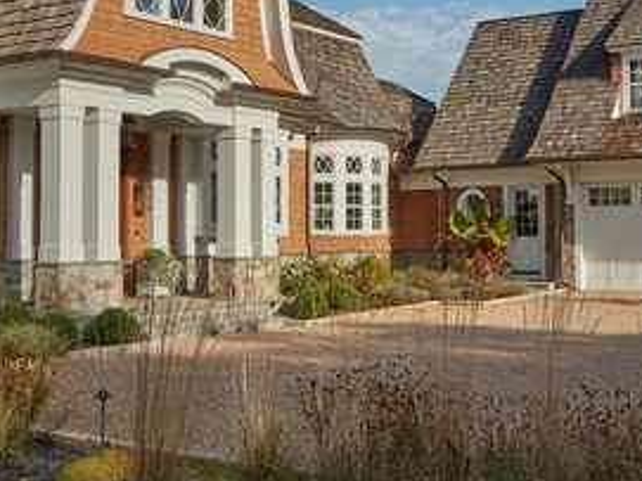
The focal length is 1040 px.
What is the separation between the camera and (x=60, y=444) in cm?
698

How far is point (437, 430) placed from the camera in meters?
4.67

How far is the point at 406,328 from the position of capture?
13912 millimetres

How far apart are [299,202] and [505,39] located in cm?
832

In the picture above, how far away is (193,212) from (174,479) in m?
13.1

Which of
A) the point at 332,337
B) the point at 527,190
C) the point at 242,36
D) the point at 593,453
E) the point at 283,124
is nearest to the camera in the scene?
the point at 593,453

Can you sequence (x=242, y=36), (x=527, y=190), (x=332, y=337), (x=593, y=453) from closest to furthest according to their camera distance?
(x=593, y=453) → (x=332, y=337) → (x=242, y=36) → (x=527, y=190)

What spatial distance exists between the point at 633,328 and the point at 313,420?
10169mm

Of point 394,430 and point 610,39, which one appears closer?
point 394,430

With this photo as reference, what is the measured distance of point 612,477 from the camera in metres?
4.63

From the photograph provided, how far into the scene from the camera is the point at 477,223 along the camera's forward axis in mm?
21188

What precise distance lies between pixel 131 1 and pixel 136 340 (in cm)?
470

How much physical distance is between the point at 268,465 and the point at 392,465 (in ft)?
1.99

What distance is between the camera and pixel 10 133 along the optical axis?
14.3 m

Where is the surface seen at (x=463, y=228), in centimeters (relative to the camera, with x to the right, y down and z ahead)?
(292, -25, 2116)

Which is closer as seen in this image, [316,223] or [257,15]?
[257,15]

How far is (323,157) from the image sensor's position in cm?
2111

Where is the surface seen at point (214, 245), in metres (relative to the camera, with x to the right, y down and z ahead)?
(-1.74, 0.07, 17.10)

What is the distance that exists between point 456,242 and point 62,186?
1268 centimetres

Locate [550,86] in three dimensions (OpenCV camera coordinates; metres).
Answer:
(5.28, -3.53, 23.50)

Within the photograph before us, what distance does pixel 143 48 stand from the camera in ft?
46.0

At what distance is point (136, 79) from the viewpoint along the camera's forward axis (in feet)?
44.7

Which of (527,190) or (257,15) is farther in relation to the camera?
(527,190)
